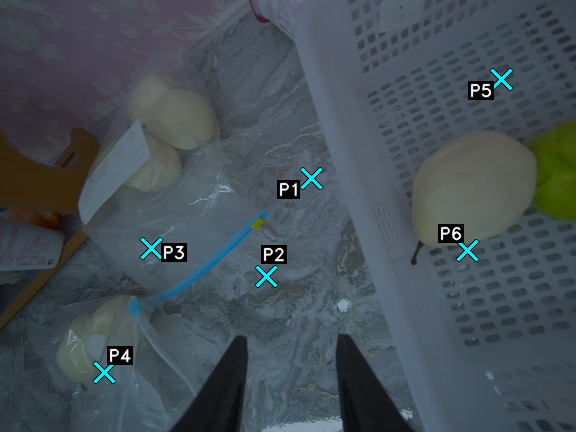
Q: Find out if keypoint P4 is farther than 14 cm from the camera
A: Yes.
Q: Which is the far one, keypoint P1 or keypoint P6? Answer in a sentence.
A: Keypoint P1 is further away.
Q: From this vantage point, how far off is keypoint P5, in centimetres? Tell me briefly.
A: Estimated at 22.4 cm.
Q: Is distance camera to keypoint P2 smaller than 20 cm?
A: No.
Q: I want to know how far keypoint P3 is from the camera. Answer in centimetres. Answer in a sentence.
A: It's roughly 39.3 cm from the lens.
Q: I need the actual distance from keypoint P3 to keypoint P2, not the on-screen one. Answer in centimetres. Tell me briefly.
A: About 21.3 cm, straight-line.
